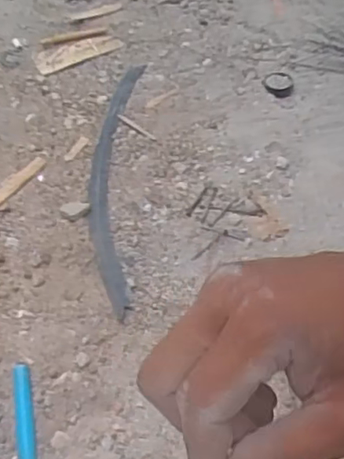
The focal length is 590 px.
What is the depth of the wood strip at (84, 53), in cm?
86.6
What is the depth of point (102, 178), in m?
0.70
